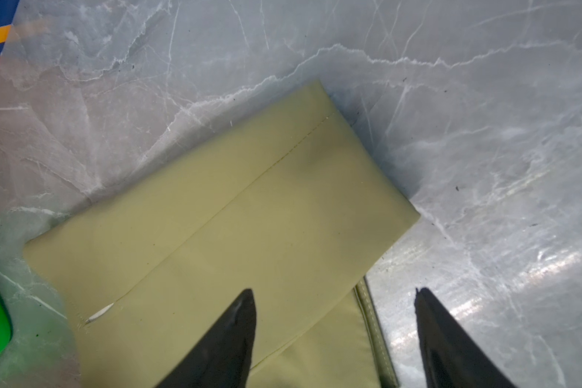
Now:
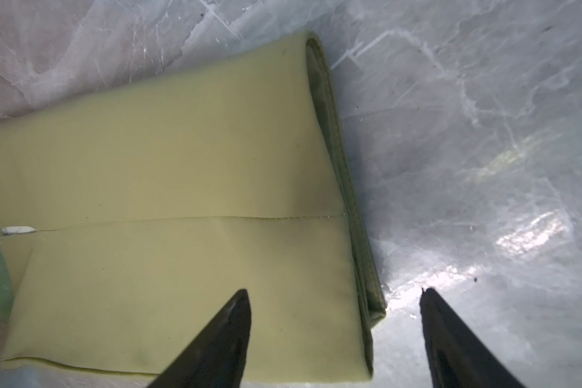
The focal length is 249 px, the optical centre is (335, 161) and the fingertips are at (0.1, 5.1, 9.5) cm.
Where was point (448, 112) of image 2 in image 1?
[457, 274]
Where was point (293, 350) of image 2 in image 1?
out of view
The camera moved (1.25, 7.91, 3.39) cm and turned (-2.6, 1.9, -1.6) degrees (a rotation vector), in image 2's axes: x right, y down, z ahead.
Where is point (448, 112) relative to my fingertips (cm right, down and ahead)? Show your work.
Match in image 1: (457, 274)
Lens distortion: small
Without the rotation = (457, 274) rotated by (2.6, -1.9, 1.6) degrees = (442, 262)
Shift in y = 262 - 112 = 150 px
Pixels from centre = 262 - 161 = 101 px
Depth = (focal length * move down - pixels from centre * move ahead) / shift = (249 * 7.91 - 101 * 3.39) / 150 = (1969.59 - 342.39) / 150 = 1627.2 / 150 = 10.8 cm
Right of the camera ~ 4.9 cm
Down from the camera ~ -2.0 cm
Offset = (right, down, depth) - fingertips = (4.9, -2.0, 10.8) - (0.1, 5.1, 9.5) = (4.8, -7.1, 1.3) cm
Would the fingertips close on that exact spot? no
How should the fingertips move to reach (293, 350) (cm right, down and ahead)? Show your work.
Match in image 1: out of view, so can't triangulate
Depth ~ 15.1 cm
Right of the camera ~ -2.6 cm
Down from the camera ~ 10.7 cm
Offset = (right, down, depth) - fingertips = (-2.6, 10.7, 15.1) - (0.1, 5.1, 9.5) = (-2.7, 5.6, 5.6) cm
Would the fingertips close on that exact spot? no
